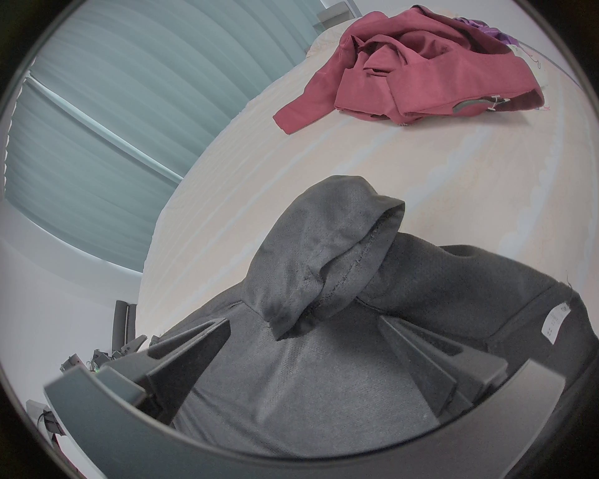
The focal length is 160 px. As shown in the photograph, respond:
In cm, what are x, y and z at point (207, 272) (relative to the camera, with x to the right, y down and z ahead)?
(-14.2, 5.2, 22.9)

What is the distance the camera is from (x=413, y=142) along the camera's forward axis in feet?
0.396

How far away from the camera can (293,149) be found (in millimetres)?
226

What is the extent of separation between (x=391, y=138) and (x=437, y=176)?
68 mm

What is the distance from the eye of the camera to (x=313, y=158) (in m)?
0.188

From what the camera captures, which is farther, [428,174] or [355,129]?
[355,129]

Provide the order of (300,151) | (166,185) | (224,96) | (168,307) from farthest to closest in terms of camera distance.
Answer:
1. (166,185)
2. (224,96)
3. (168,307)
4. (300,151)

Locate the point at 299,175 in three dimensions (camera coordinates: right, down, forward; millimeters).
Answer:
(0, -78, 190)

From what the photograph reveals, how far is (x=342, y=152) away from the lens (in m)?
0.165

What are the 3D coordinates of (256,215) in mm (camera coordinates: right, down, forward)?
(-55, -32, 207)

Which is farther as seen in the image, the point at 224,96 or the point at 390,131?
the point at 224,96

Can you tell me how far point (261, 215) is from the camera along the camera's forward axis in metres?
0.200

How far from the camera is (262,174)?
24.5 cm

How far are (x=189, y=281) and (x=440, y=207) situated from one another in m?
0.363

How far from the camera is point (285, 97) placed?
1.250ft

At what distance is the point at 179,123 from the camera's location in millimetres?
840

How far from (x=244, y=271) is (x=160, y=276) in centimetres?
45.6

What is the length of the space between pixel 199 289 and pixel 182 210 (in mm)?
428

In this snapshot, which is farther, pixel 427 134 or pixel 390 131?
pixel 390 131

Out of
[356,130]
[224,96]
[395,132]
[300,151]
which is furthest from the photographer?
[224,96]

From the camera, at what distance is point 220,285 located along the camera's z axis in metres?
0.198

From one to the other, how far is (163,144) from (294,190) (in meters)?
1.411

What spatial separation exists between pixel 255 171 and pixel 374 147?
199 mm
